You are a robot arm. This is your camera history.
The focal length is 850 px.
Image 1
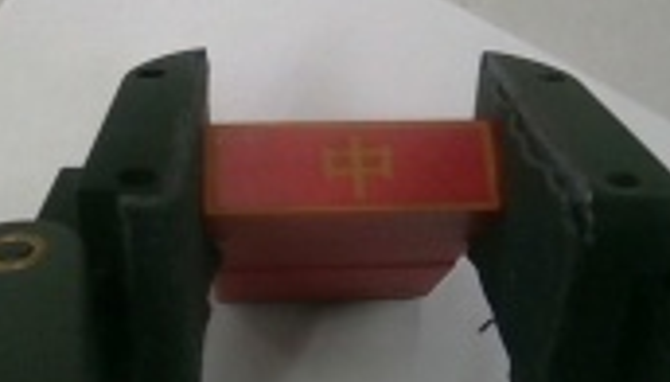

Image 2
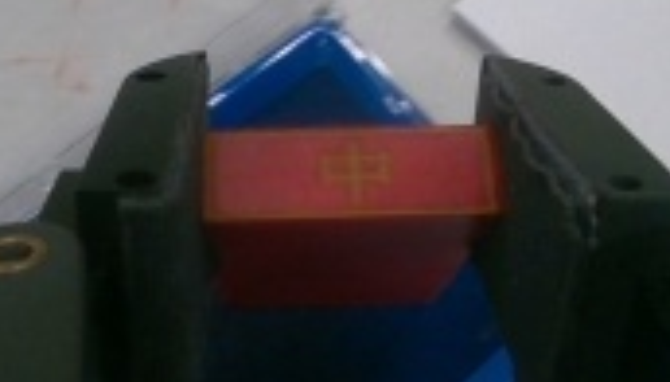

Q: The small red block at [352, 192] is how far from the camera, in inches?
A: Approx. 4.0 inches
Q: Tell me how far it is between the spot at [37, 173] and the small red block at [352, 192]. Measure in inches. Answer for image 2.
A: Approx. 3.9 inches
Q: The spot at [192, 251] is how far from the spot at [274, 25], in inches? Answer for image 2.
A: Approx. 4.6 inches
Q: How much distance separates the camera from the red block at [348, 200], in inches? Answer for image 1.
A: Approx. 4.0 inches
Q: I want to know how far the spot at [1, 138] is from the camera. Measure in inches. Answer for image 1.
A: Approx. 5.1 inches
